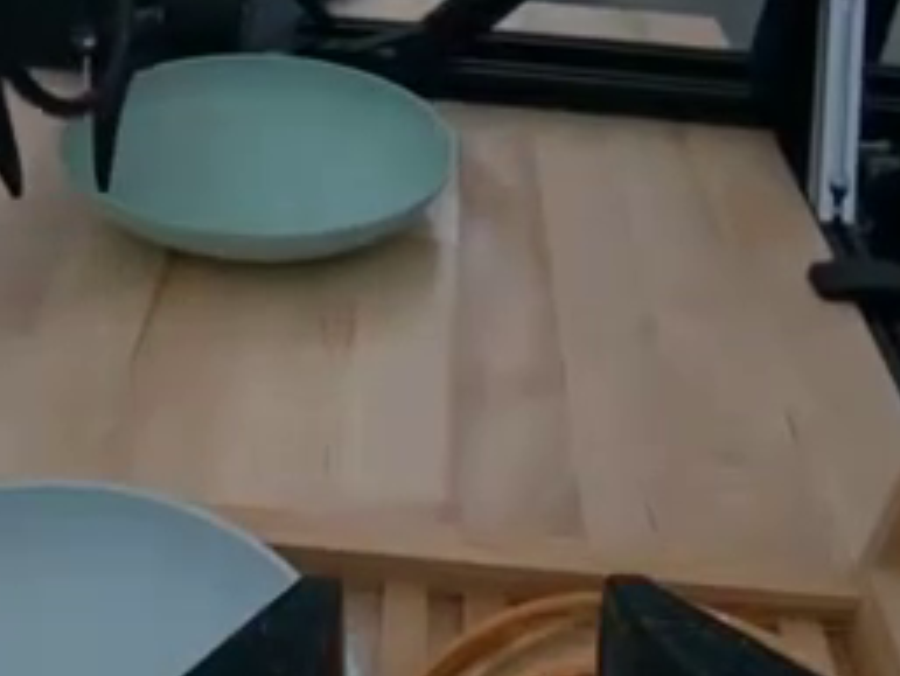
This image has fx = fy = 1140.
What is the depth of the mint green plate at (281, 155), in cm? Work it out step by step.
True size ~ 19.6 cm
Opposite edges: (64, 159), (453, 159)
Apparent size = 453 - 64 = 389 px
Depth = focal length * true size / apparent size = 1140 * 19.6 / 389 = 57.4 cm
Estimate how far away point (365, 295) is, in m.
0.532
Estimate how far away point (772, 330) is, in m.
0.540
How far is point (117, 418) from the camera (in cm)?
45.1
